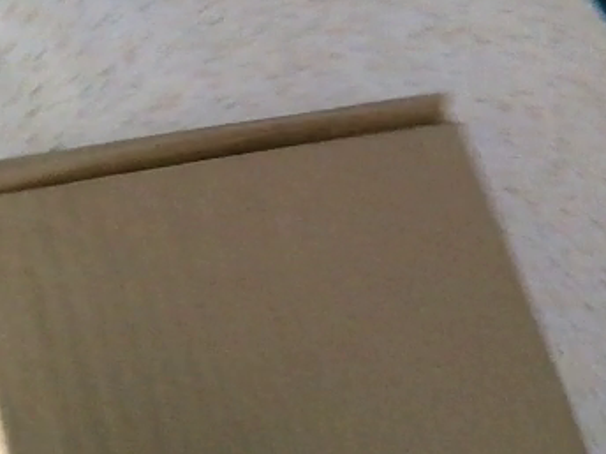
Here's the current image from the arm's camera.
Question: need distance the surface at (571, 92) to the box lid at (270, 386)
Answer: My estimate is 10.1 inches.

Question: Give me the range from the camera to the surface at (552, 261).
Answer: 12.3 inches.

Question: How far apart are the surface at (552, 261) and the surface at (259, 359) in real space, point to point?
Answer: Approximately 7.1 inches.

